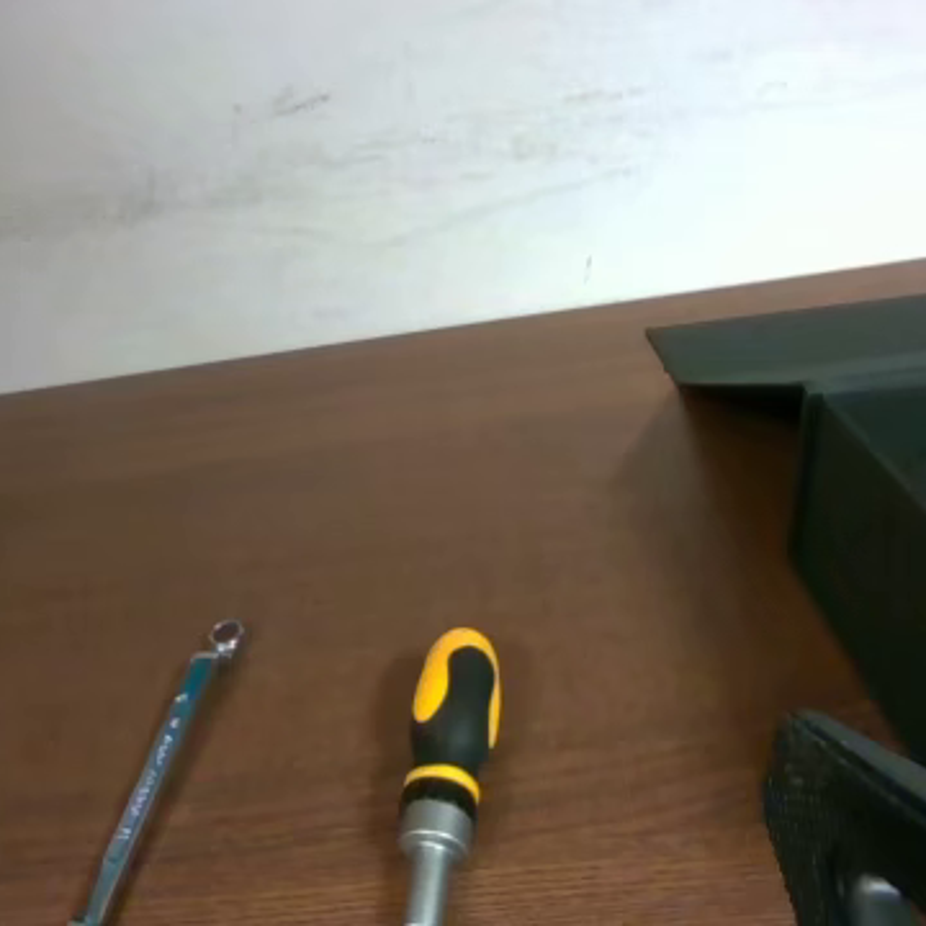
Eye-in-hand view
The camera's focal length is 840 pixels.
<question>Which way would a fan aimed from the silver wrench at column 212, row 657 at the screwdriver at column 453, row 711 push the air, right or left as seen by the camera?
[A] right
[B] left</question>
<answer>A</answer>
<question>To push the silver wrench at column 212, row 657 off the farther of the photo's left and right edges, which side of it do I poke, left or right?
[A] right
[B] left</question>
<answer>B</answer>
